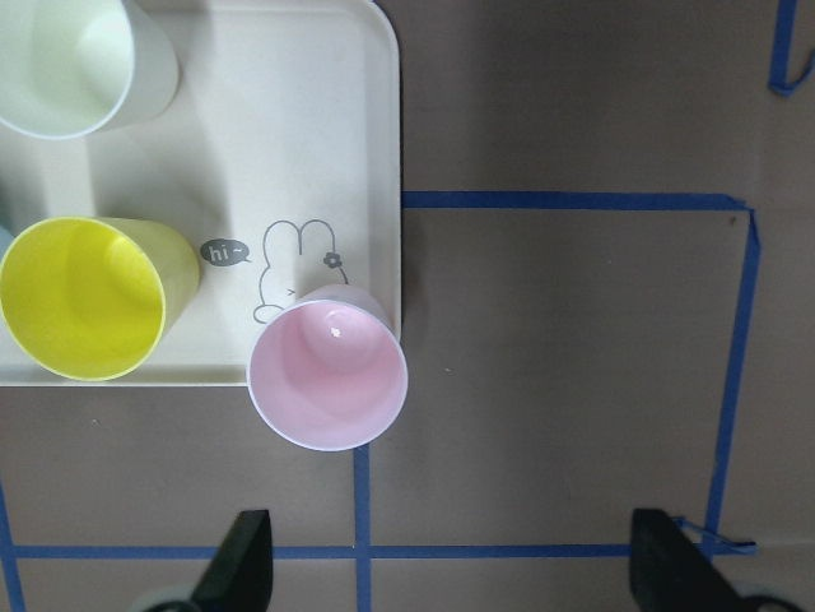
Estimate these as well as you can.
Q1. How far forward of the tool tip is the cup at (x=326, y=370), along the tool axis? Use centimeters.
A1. 20.7 centimeters along the approach axis.

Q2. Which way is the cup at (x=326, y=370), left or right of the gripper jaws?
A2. That's left.

